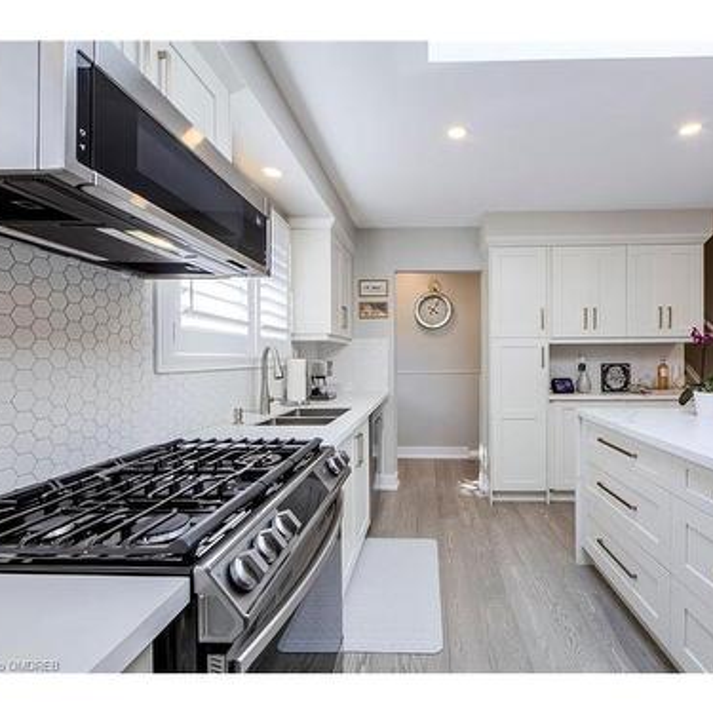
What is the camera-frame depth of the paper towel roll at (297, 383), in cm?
286.9
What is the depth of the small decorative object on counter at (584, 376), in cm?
399.4
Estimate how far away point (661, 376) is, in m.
3.980
